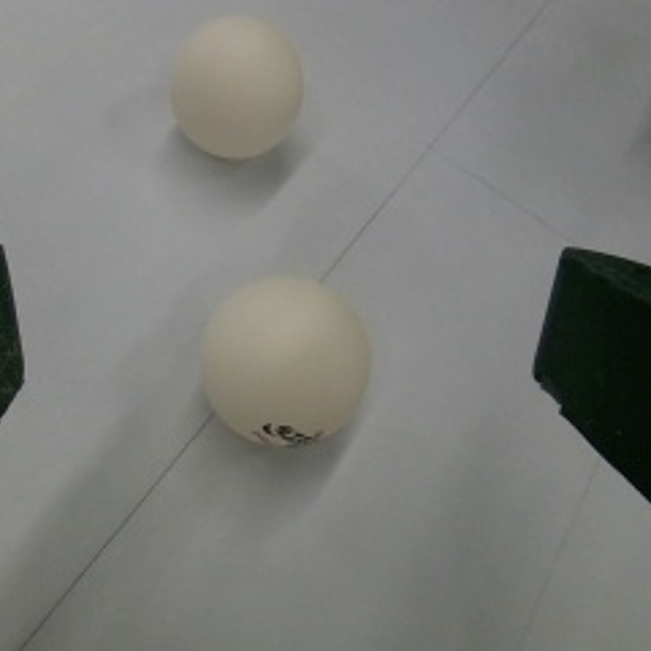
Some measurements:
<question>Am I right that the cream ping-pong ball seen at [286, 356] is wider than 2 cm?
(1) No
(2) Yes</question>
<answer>2</answer>
